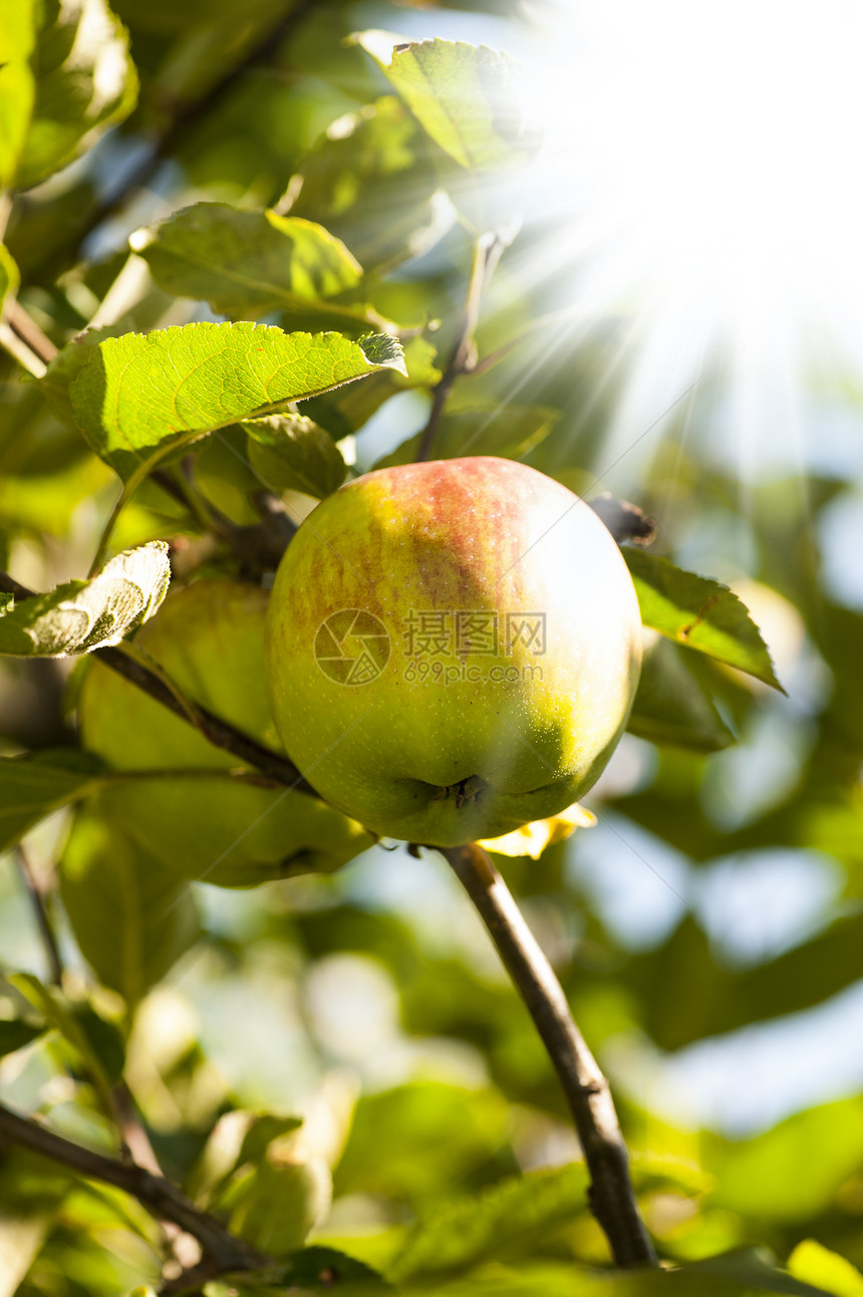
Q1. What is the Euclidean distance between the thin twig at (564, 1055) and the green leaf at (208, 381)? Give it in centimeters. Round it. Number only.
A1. 15

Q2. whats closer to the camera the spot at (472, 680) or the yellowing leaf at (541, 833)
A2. spot at (472, 680)

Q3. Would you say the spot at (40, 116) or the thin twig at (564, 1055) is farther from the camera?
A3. spot at (40, 116)

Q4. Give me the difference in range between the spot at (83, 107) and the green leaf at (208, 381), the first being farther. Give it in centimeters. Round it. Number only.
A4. 14

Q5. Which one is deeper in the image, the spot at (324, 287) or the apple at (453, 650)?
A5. spot at (324, 287)

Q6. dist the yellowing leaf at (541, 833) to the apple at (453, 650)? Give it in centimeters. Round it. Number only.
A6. 7

